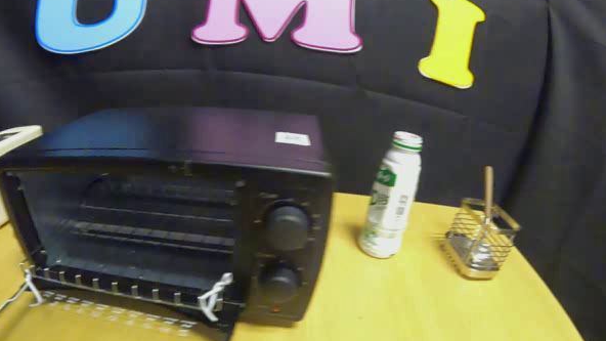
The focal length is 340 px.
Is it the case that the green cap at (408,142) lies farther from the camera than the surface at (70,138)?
yes
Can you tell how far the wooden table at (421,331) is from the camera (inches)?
13.0 inches
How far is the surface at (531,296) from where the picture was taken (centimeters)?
41.0 centimeters
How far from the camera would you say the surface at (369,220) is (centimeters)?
48.8 centimeters
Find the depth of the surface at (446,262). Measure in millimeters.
483 millimeters
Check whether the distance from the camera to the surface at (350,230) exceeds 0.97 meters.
no
